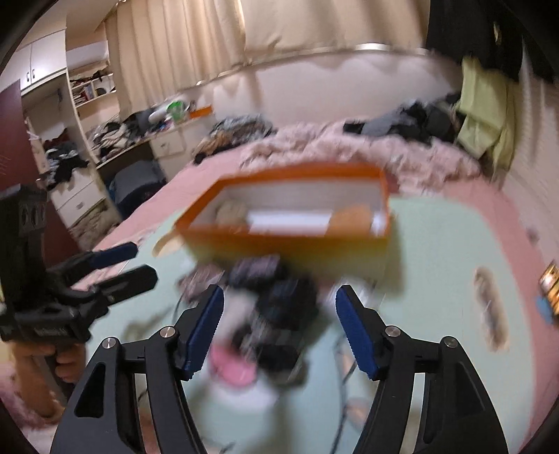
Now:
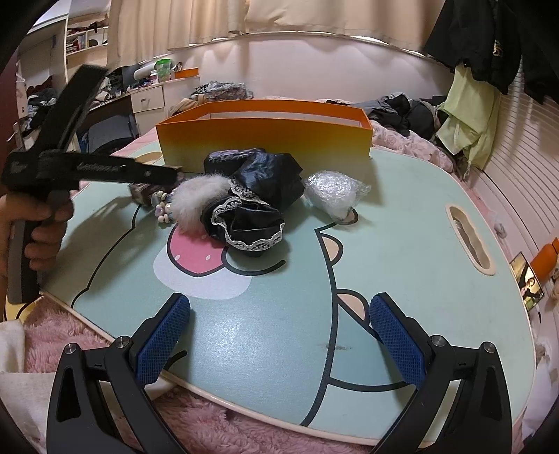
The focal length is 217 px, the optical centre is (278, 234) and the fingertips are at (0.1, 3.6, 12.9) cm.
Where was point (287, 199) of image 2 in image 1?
[305, 326]
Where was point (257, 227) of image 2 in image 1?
[278, 363]
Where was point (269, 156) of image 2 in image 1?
[285, 286]
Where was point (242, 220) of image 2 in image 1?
[266, 354]
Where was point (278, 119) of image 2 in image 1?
[296, 236]
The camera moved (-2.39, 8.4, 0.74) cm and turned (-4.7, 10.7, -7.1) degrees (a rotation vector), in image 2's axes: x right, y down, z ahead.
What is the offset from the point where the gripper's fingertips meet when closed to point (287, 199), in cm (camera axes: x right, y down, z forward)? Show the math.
Same point in image 1: (305, 326)
Lens distortion: small
Corrected for the turn = (305, 326) rotated by (4.7, -10.7, 7.1) degrees = (254, 306)
Disparity in y = 306 − 199 = 107 px
Pixels from centre = 306 − 234 = 72 px
Depth = (focal length × move down − pixels from centre × move ahead) / disparity = (217 × 8.4 − 72 × 0.74) / 107 = (1822.8 − 53.28) / 107 = 1769.52 / 107 = 16.5 cm
Right of the camera = (x − centre x) × depth / focal length = (287 − 278) × 16.5 / 217 = 0.7 cm
Down from the camera = (y − centre y) × depth / focal length = (199 − 234) × 16.5 / 217 = -2.7 cm
Offset = (right, down, depth) − fingertips = (0.7, -2.7, 16.5) − (0.1, 3.6, 12.9) = (0.6, -6.3, 3.6) cm
Is that point where the fingertips would close? no
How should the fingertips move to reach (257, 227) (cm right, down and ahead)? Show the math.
Same point in image 1: (278, 363)
Lens distortion: too large to triangulate
Depth by eye ≈ 13.4 cm
Right of the camera = (x − centre x) × depth / focal length = (257 − 278) × 13.4 / 217 = -1.3 cm
Down from the camera = (y − centre y) × depth / focal length = (227 − 234) × 13.4 / 217 = -0.4 cm
Offset = (right, down, depth) − fingertips = (-1.3, -0.4, 13.4) − (0.1, 3.6, 12.9) = (-1.4, -4.0, 0.5) cm
Is that point where the fingertips would close? no
